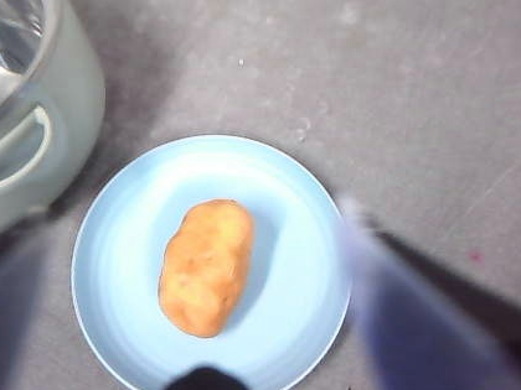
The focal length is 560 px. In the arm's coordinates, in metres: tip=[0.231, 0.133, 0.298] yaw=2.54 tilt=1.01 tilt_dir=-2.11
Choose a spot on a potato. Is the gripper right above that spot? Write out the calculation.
Potato: at (205, 266)
Going straight down, the gripper lands: below the image
Offset right in the image ≈ -0.013 m
Offset up in the image ≈ 0.079 m
Image right, in the arm's axes = (cos(yaw), sin(yaw)) = (cos(2.54), sin(2.54)) = (-0.824, 0.566)
Image up, in the arm's axes = (-sin(yaw), cos(yaw)) = (-0.566, -0.824)
Move = offset right × image right + offset up × image up = -0.013 × (-0.824, 0.566) + 0.079 × (-0.566, -0.824) = (-0.034, -0.072) m
Goal = tip + move = (0.231, 0.133) + (-0.034, -0.072) = (0.197, 0.061) m
Distance to move = √((-0.034)² + (-0.072)²) = 0.080 m
Lined up (within 0.02 m)? 0.080 ≥ 0.02, so no
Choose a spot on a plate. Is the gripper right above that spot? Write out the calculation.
Plate: at (127, 280)
Going straight down, the gripper lands: below the image
Offset right in the image ≈ -0.076 m
Offset up in the image ≈ 0.091 m
Image right, in the arm's axes = (cos(yaw), sin(yaw)) = (cos(2.54), sin(2.54)) = (-0.824, 0.566)
Image up, in the arm's axes = (-sin(yaw), cos(yaw)) = (-0.566, -0.824)
Move = offset right × image right + offset up × image up = -0.076 × (-0.824, 0.566) + 0.091 × (-0.566, -0.824) = (0.011, -0.118) m
Goal = tip + move = (0.231, 0.133) + (0.011, -0.118) = (0.242, 0.015) m
Distance to move = √(0.011² + (-0.118)²) = 0.119 m
Lined up (within 0.02 m)? 0.119 ≥ 0.02, so no
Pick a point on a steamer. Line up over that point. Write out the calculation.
Steamer: at (58, 130)
Going straight down, the gripper lands: below the image
Offset right in the image ≈ -0.116 m
Offset up in the image ≈ 0.170 m
Image right, in the arm's axes = (cos(yaw), sin(yaw)) = (cos(2.54), sin(2.54)) = (-0.824, 0.566)
Image up, in the arm's axes = (-sin(yaw), cos(yaw)) = (-0.566, -0.824)
Move = offset right × image right + offset up × image up = -0.116 × (-0.824, 0.566) + 0.170 × (-0.566, -0.824) = (-0.001, -0.206) m
Goal = tip + move = (0.231, 0.133) + (-0.001, -0.206) = (0.230, -0.073) m
Distance to move = √((-0.001)² + (-0.206)²) = 0.206 m
Lined up to begin with (within 0.02 m)? 0.206 ≥ 0.02, so no
